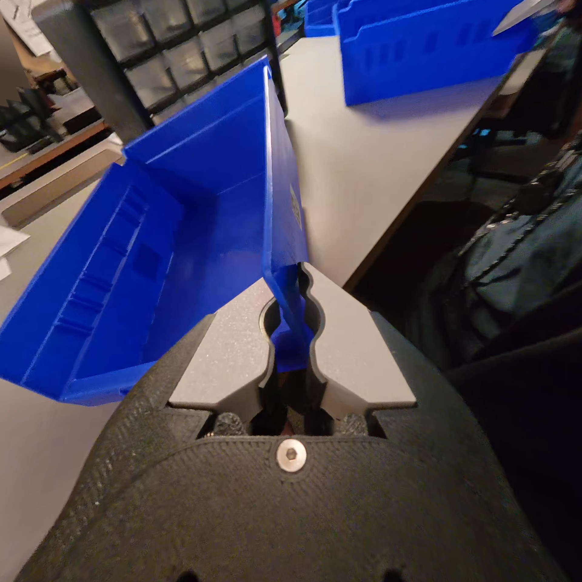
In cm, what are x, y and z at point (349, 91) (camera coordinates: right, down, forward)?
(10.4, -35.5, 43.5)

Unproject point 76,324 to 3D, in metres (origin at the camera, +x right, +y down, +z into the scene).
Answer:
(-0.178, 0.028, 0.203)

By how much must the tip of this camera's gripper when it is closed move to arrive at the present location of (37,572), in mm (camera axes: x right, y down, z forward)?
(-42, 62, -112)

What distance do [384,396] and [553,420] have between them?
20.1cm

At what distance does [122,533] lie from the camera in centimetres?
4.1

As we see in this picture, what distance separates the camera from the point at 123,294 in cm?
24.5

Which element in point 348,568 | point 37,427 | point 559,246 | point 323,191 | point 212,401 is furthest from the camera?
point 323,191

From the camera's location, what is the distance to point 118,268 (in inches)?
9.78

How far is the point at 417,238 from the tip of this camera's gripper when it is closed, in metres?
0.300

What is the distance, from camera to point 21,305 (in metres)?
0.179

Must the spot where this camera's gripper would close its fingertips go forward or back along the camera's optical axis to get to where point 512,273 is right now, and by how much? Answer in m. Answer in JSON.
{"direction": "forward", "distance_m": 0.081}

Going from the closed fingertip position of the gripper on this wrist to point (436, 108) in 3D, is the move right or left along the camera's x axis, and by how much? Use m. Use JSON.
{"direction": "right", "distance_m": 0.233}

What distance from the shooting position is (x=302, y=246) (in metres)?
0.191

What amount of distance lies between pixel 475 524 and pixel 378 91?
568mm

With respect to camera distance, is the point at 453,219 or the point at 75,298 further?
the point at 453,219

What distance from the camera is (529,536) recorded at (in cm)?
4.3

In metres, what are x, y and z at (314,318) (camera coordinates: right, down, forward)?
(0.010, 0.011, 0.100)

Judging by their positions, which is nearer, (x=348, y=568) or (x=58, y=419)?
(x=348, y=568)

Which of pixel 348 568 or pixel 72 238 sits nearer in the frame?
pixel 348 568

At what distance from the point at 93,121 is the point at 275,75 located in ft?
5.365

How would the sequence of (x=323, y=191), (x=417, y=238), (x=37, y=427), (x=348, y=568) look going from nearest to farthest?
(x=348, y=568) → (x=37, y=427) → (x=323, y=191) → (x=417, y=238)

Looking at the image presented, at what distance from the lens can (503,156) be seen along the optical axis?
3.033 ft

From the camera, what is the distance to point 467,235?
34.7 cm

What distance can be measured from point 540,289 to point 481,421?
0.126 m

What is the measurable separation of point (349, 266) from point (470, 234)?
8.64 inches

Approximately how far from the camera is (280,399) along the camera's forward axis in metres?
0.208

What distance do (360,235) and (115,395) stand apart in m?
0.266
